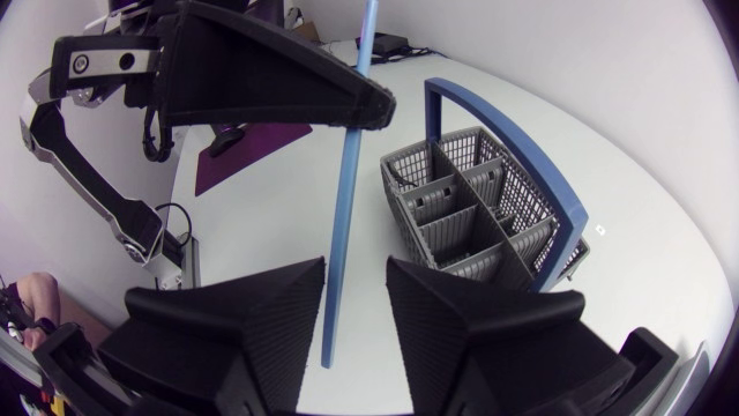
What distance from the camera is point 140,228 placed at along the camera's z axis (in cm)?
30.7

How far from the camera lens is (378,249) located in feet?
1.21

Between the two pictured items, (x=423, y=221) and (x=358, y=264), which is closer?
(x=423, y=221)

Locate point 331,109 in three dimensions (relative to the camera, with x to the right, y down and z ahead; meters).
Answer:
(-0.012, -0.038, 0.113)

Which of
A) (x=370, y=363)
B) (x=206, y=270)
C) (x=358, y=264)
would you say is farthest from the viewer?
(x=206, y=270)

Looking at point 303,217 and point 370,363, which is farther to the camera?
point 303,217

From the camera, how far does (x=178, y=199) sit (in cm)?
59.5

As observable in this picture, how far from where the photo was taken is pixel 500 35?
547 mm

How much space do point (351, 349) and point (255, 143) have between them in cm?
57.0

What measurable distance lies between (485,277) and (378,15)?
47.61 inches

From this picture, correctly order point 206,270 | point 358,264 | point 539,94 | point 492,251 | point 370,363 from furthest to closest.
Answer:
point 539,94 → point 206,270 → point 358,264 → point 370,363 → point 492,251

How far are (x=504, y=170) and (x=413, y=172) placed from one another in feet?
0.39

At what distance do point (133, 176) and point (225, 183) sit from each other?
1.39 metres

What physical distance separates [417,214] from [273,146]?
459mm

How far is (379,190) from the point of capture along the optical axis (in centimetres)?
44.7

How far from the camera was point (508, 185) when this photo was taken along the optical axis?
29.1 centimetres

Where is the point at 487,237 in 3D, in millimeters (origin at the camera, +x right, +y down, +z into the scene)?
(132, 44, 245)

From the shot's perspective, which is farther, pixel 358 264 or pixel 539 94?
pixel 539 94

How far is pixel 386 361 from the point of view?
10.26 inches

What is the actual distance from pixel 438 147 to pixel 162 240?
45.2 centimetres

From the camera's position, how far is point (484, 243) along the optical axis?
10.02 inches

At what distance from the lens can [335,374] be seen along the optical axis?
260 mm

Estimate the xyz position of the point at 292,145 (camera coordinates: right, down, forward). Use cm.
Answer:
(-15.9, -11.9, 61.0)
